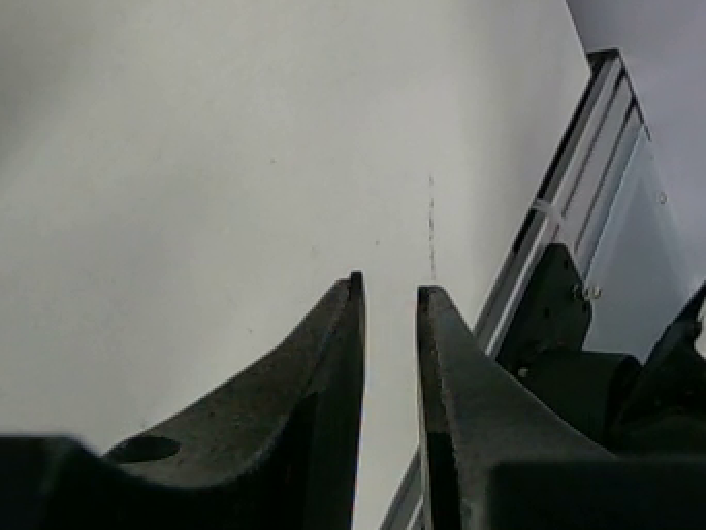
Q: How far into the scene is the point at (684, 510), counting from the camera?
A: 32 millimetres, roughly.
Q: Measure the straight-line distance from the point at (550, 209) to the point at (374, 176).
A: Somewhere around 178 millimetres.
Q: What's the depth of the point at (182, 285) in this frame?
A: 287 millimetres.
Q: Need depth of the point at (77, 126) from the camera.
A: Around 256 millimetres.
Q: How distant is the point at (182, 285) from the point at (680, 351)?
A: 216 millimetres or so.
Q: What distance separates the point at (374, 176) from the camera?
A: It's about 371 millimetres away.
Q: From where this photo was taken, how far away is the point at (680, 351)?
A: Roughly 351 millimetres.
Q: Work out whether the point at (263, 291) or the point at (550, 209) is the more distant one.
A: The point at (550, 209) is the more distant one.
